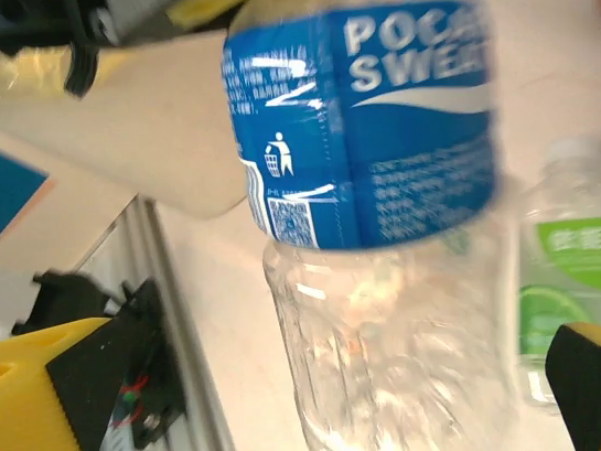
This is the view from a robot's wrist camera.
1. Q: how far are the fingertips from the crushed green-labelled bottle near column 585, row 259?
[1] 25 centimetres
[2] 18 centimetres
[2]
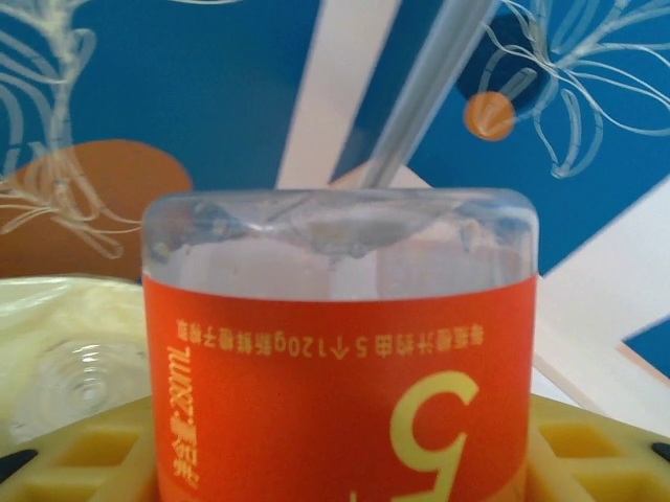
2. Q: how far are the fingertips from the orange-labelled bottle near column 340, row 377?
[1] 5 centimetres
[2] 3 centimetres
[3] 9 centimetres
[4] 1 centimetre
[1]
